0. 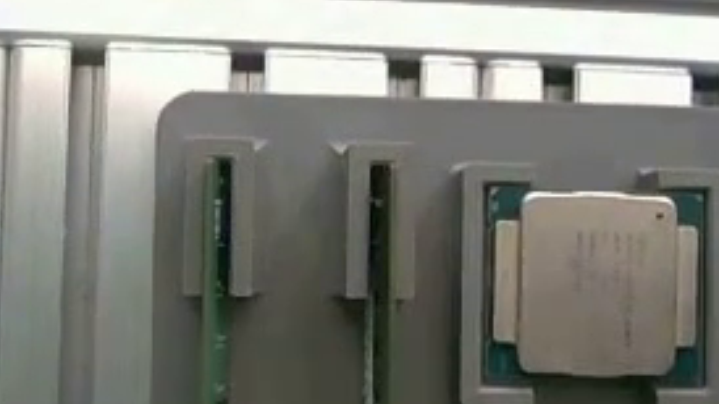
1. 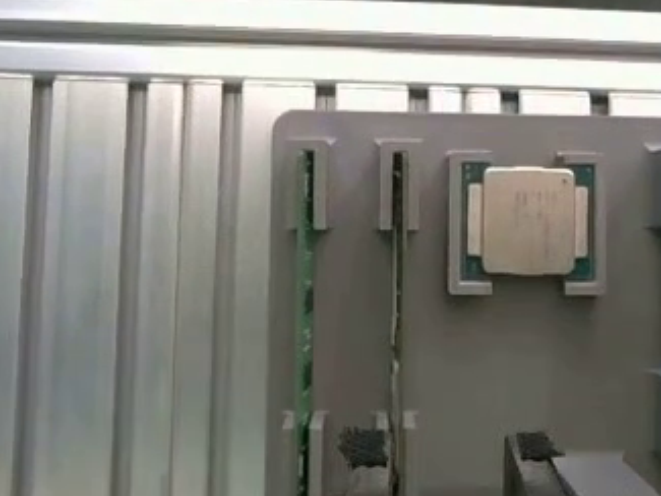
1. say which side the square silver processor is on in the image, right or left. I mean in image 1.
right
